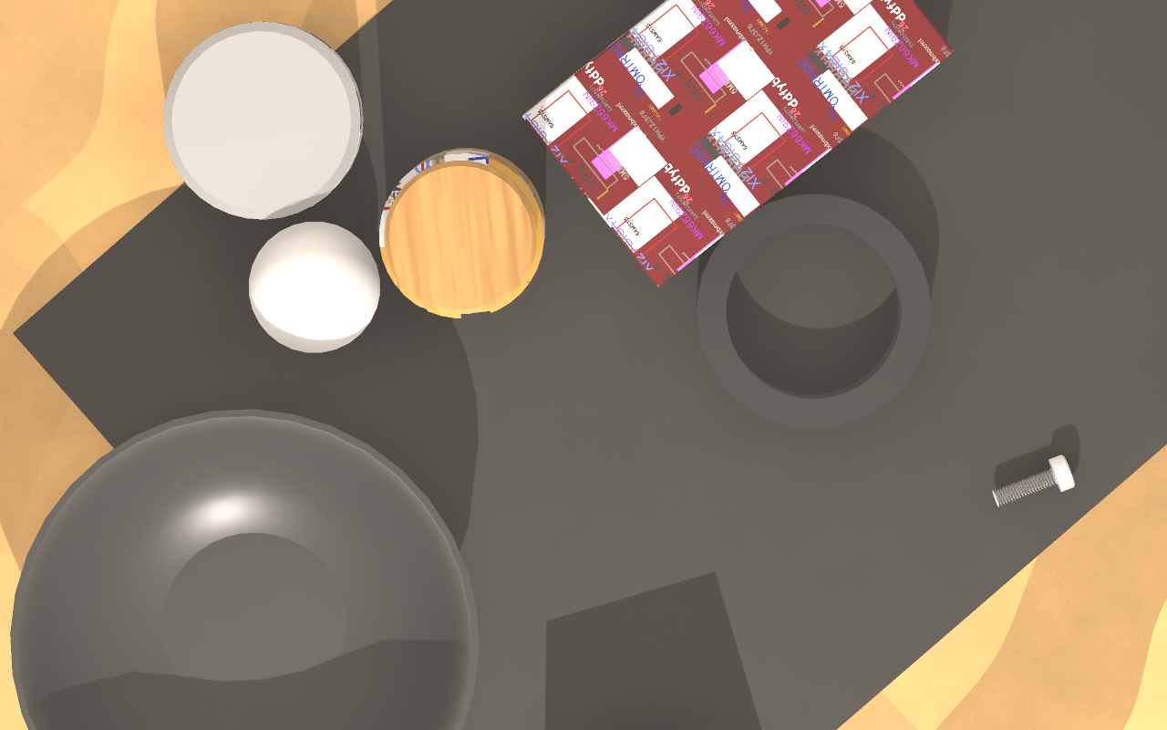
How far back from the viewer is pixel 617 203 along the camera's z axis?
2.220m

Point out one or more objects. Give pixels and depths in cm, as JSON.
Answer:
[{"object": "box", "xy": [724, 110], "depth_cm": 221.7}, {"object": "jar", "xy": [462, 233], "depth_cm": 215.8}]

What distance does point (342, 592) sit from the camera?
2288mm

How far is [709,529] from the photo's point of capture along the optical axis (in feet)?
7.514

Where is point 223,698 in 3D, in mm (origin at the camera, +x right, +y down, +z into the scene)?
(-158, 146, 2291)

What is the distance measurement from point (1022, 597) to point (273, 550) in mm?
329

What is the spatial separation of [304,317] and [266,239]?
65 millimetres

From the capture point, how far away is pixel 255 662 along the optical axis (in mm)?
2290

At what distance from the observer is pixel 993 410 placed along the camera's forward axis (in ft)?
7.504

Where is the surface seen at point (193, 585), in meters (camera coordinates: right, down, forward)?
(-0.171, 0.096, 2.288)

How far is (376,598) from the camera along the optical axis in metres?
2.284

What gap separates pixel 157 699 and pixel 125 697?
0.049 feet

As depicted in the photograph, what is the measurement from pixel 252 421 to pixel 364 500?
0.067m

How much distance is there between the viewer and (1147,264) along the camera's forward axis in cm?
228.3

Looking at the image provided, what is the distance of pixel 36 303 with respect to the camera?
7.495 ft
